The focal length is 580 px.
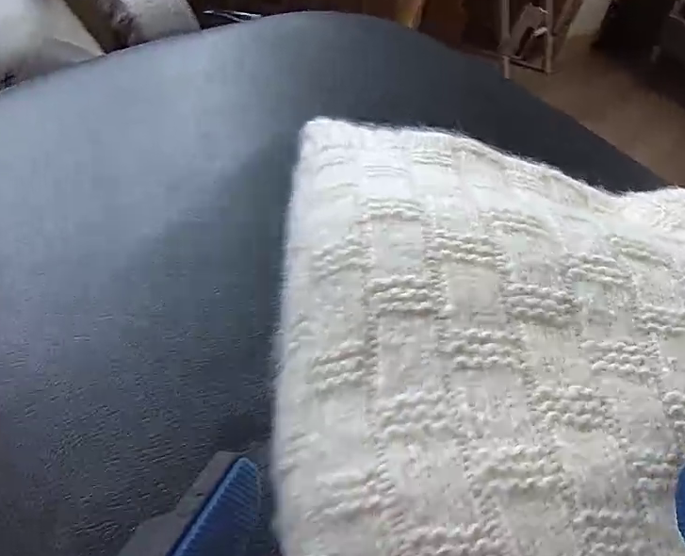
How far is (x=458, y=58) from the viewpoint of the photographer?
1.511 feet

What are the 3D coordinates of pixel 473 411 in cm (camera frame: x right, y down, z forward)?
(3.3, 3.4, 14.2)

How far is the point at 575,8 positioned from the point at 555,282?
1895 mm

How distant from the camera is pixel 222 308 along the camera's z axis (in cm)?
24.6

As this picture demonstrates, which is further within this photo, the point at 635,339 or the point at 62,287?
the point at 62,287

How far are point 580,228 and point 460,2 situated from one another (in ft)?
3.95

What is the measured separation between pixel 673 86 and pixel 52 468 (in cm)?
248.3

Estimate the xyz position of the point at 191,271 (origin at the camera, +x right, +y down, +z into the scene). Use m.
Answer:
(-0.069, -0.003, 0.258)

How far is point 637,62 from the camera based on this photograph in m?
2.13

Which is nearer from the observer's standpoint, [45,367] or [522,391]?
[522,391]

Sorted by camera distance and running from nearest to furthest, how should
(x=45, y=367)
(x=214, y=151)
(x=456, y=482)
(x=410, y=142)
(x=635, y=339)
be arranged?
(x=456, y=482) < (x=635, y=339) < (x=45, y=367) < (x=410, y=142) < (x=214, y=151)

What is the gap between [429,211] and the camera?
19.5cm

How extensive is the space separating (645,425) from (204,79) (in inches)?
13.48

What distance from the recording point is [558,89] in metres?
1.73

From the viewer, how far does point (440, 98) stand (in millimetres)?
405

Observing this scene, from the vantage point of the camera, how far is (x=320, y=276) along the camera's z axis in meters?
0.18

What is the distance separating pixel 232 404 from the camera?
216 mm

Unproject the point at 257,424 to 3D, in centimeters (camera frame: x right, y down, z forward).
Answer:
(-3.3, 5.4, 21.1)

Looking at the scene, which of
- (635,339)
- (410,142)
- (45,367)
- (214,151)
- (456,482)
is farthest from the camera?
(214,151)

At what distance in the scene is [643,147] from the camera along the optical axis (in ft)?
5.24

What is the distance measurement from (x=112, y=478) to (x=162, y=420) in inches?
1.18

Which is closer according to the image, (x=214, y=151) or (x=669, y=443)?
(x=669, y=443)

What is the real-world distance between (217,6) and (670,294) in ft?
4.19
